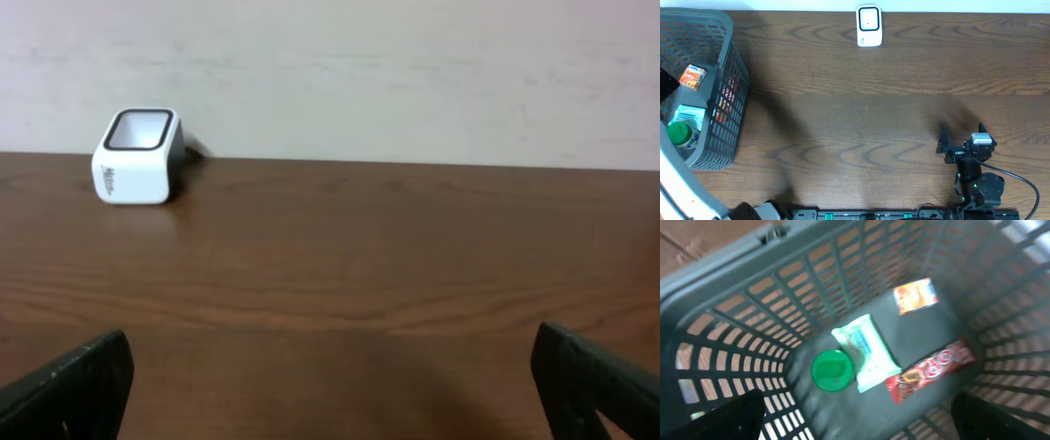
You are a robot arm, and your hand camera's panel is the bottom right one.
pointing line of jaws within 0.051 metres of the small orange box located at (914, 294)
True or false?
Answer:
false
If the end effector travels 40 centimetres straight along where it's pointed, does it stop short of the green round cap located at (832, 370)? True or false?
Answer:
false
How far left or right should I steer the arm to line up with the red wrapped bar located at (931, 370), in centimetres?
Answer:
Close to 14.0 centimetres right.
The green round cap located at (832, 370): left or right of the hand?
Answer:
My answer: left.
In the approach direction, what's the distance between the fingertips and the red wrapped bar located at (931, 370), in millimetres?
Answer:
About 226 millimetres along the axis.
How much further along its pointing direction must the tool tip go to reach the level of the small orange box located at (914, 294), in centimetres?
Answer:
That'd be 31.8 centimetres.
